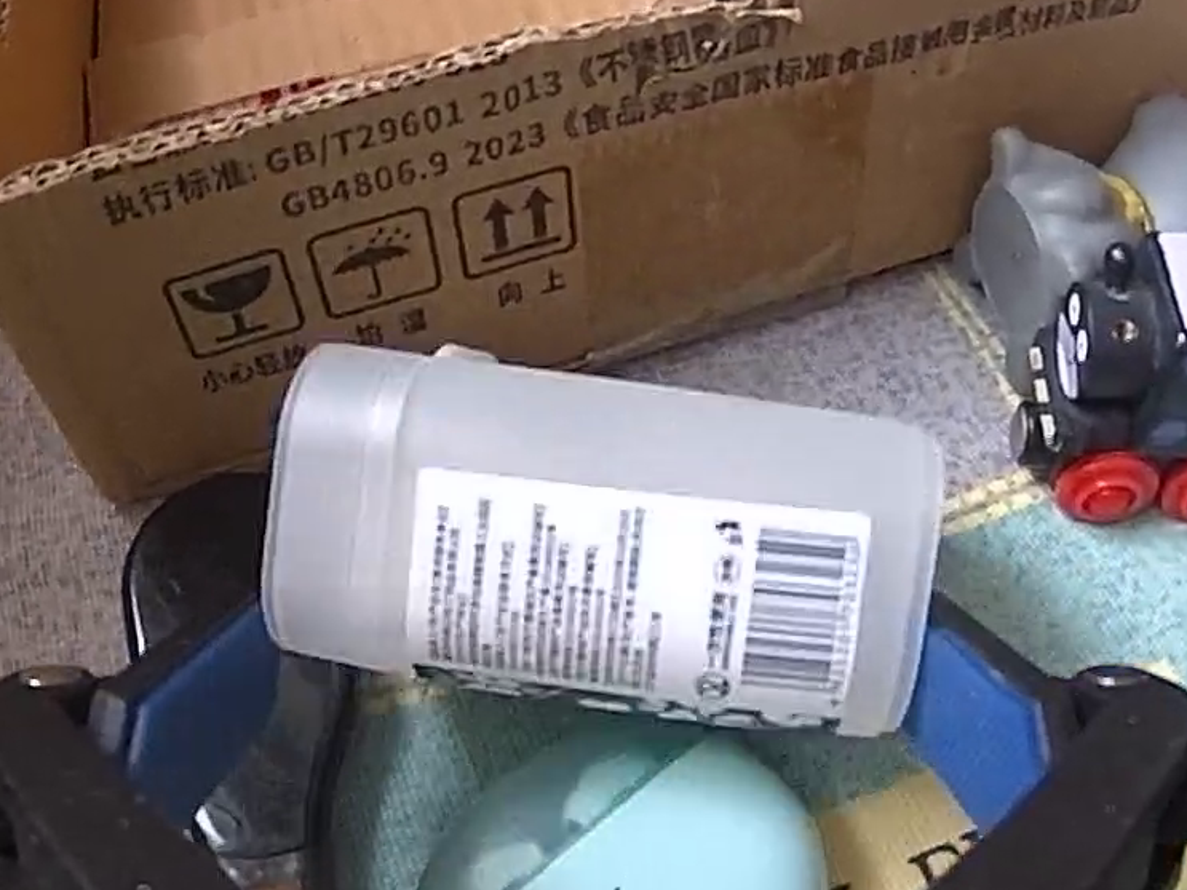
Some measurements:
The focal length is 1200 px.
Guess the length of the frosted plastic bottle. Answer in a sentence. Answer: Taking its longest dimension, the frosted plastic bottle measures about 7.8 centimeters.
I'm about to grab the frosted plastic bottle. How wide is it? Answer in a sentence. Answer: The frosted plastic bottle measures 3.8 centimeters across.
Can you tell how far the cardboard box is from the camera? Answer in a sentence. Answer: The distance between the lens and the cardboard box is 19.4 centimeters.
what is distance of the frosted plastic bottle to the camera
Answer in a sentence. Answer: The camera is separated from the frosted plastic bottle by 13.3 centimeters.
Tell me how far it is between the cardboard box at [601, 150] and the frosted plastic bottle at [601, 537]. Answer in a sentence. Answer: The distance from the cardboard box to the frosted plastic bottle is 8.0 centimeters.
